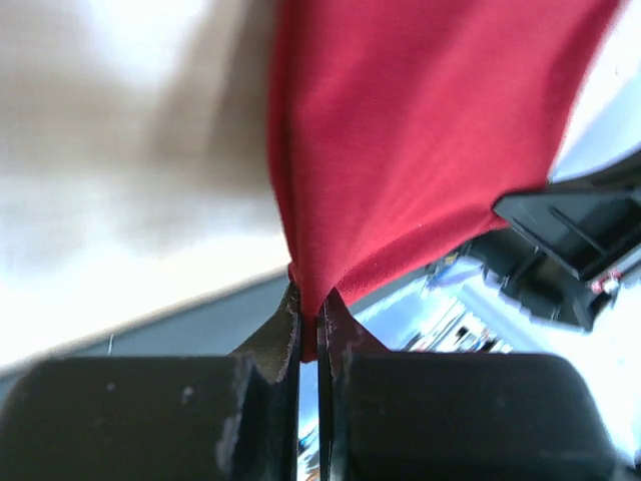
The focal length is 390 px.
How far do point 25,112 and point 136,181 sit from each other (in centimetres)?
3.3

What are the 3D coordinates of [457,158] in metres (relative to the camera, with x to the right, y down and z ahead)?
(0.071, -0.044, 0.205)

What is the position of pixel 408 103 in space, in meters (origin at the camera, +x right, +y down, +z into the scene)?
(0.033, -0.054, 0.151)

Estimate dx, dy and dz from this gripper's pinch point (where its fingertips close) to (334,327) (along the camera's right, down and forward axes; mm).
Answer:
(7, 3, -50)

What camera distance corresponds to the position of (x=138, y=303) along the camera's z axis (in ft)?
0.485

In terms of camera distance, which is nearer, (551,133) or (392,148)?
(392,148)

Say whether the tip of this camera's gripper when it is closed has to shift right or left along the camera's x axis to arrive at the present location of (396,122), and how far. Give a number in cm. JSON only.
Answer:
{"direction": "right", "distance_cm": 3.2}

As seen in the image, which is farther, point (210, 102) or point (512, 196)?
point (512, 196)

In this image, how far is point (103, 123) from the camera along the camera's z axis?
0.307ft

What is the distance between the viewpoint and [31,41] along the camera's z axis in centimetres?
7.4

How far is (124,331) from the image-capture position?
15.3 centimetres

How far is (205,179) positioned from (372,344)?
77 mm

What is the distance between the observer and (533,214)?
0.273 meters

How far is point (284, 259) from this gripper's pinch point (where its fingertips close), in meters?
0.059

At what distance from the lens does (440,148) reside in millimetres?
187

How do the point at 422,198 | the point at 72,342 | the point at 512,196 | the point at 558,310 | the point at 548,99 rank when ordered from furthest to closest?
the point at 558,310
the point at 512,196
the point at 548,99
the point at 422,198
the point at 72,342

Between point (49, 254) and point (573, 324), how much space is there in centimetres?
44.5

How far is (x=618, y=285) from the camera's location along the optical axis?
269mm

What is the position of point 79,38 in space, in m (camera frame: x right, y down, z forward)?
(-0.049, -0.041, 0.079)

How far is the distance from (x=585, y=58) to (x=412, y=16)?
0.536ft

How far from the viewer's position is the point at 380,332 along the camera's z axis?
510 millimetres

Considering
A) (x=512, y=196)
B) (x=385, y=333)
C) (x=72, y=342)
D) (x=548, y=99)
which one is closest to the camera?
(x=72, y=342)

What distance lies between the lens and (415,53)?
0.140 meters

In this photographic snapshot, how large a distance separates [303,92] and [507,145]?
0.165 m

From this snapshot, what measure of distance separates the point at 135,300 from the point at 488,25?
178mm

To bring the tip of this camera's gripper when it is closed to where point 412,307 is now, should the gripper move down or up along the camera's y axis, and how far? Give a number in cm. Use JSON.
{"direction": "down", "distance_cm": 7.1}

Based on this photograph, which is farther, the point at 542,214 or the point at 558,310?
the point at 558,310
